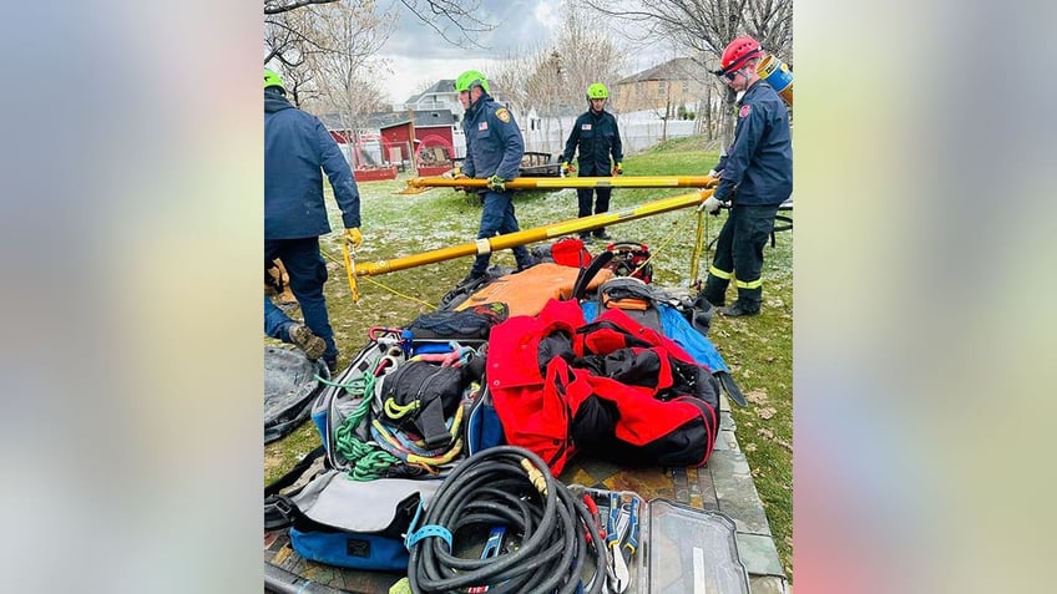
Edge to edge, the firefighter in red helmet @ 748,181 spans 0.47 m.
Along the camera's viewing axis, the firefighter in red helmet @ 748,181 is 4.44 m out.
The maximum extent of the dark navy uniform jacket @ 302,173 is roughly 0.77 m.
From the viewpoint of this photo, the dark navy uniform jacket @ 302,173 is 3.61 m away.
